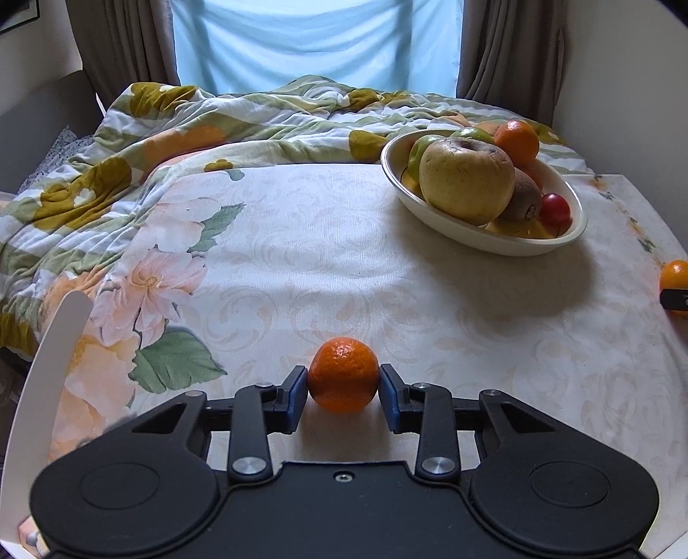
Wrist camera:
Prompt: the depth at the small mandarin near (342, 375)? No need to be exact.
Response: 13 cm

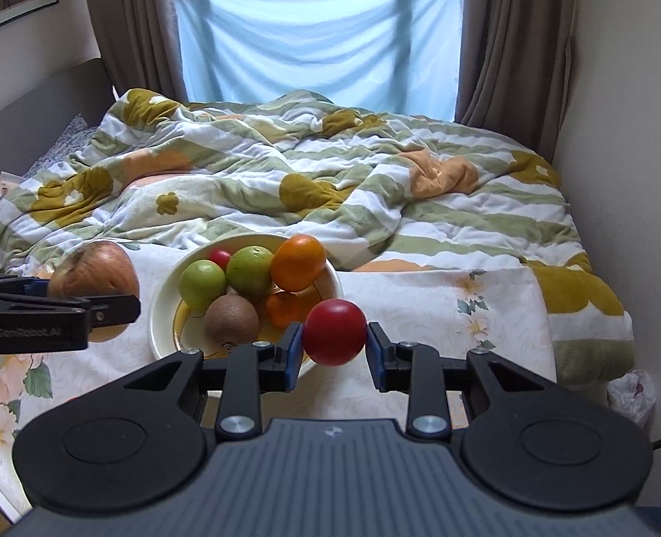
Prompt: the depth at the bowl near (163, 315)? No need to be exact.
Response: 31 cm

